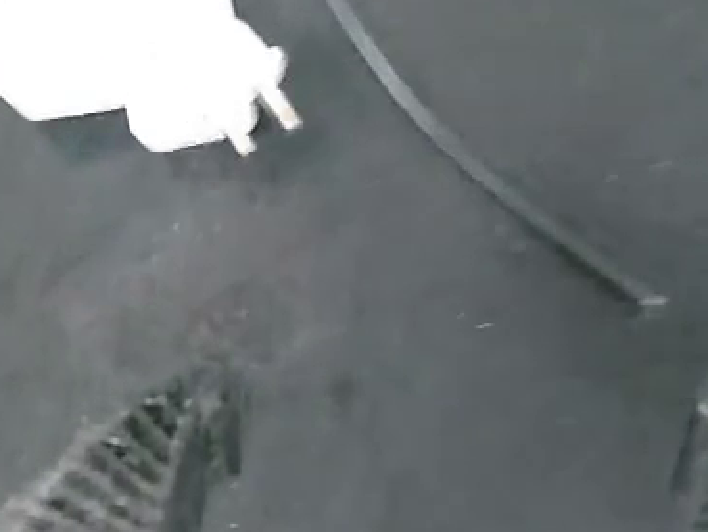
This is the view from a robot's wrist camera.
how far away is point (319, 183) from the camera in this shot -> 23.4 centimetres
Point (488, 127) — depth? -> 23.6 centimetres
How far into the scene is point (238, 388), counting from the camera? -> 23.1 centimetres
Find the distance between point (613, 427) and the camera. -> 23.2 centimetres
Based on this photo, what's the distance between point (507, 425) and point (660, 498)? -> 4.3 centimetres
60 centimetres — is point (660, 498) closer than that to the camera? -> yep
